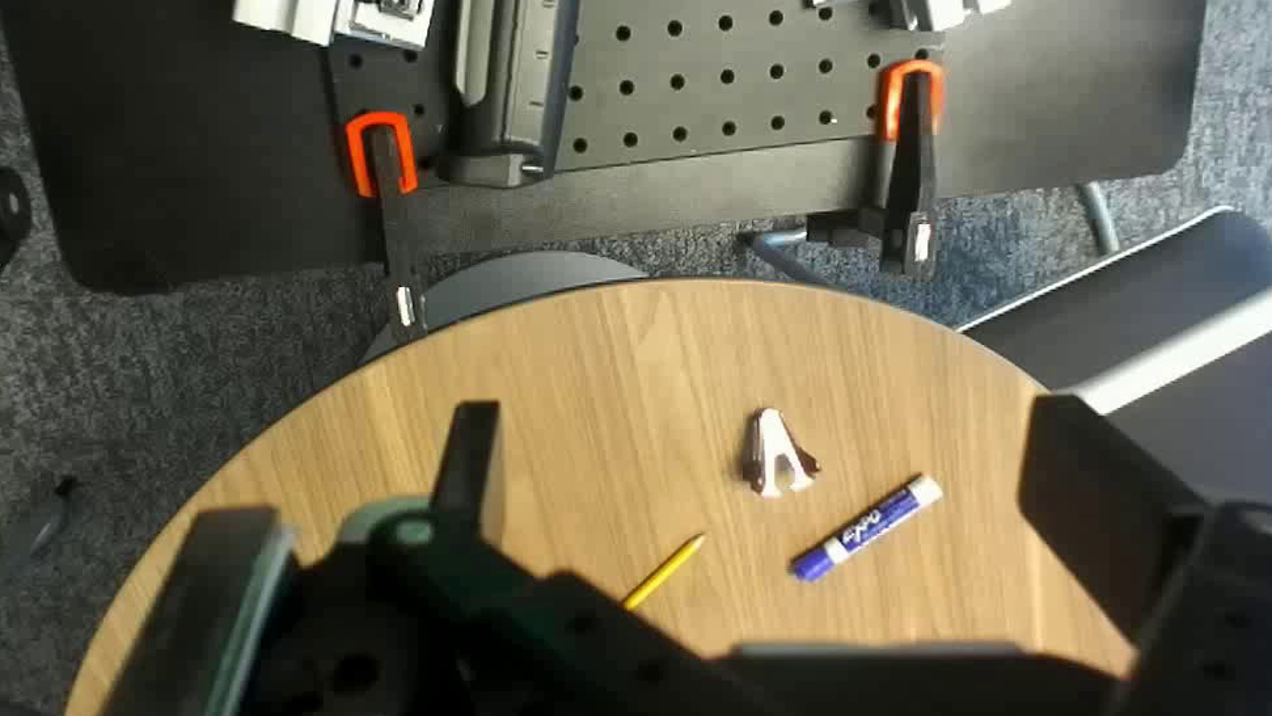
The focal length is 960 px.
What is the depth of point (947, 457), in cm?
73.3
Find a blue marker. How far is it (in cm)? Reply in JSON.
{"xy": [890, 513], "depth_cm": 72.8}
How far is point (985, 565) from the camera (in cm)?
77.3
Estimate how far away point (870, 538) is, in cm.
73.3
